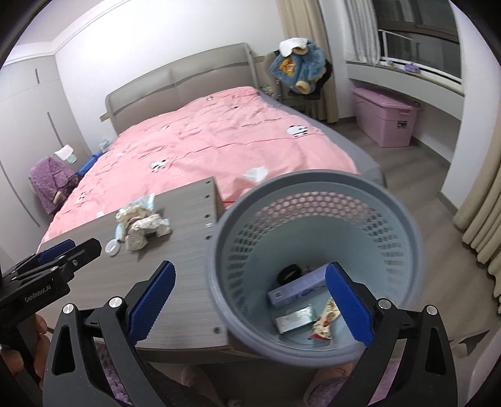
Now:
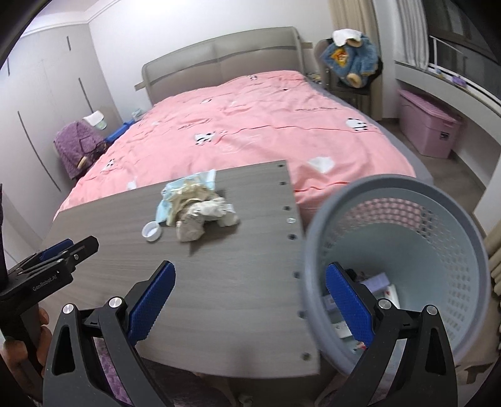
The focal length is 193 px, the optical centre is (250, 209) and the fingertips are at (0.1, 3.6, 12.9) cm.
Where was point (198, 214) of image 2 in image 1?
[138, 228]
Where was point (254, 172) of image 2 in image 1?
[187, 190]
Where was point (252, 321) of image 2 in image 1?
[177, 304]
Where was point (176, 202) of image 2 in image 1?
[124, 222]
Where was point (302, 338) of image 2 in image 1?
[212, 315]
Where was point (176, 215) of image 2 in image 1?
[125, 231]
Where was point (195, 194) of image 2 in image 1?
[137, 213]
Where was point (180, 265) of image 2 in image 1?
[132, 269]
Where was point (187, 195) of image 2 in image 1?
[131, 215]
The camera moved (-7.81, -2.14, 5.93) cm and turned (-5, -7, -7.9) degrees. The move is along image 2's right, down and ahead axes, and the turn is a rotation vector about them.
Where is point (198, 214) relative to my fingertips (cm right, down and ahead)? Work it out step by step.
Match in image 1: (138, 228)
Lens distortion: too large to triangulate
Depth by eye ≈ 22.0 cm
Right of the camera ≈ -6.1 cm
Down from the camera ≈ 0.6 cm
Offset = (right, down, depth) − fingertips = (-6.1, 0.6, 22.0) − (0.1, 3.6, 12.9) = (-6.2, -3.0, 9.1) cm
If I closed now, would that point be between the fingertips? no
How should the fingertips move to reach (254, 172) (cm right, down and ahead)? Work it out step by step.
Match in image 1: (187, 190)
Lens distortion: too large to triangulate
Depth by eye ≈ 31.6 cm
Right of the camera ≈ 0.6 cm
Down from the camera ≈ -6.3 cm
Offset = (right, down, depth) − fingertips = (0.6, -6.3, 31.6) − (0.1, 3.6, 12.9) = (0.5, -9.9, 18.7) cm
If I closed now, would that point be between the fingertips? no
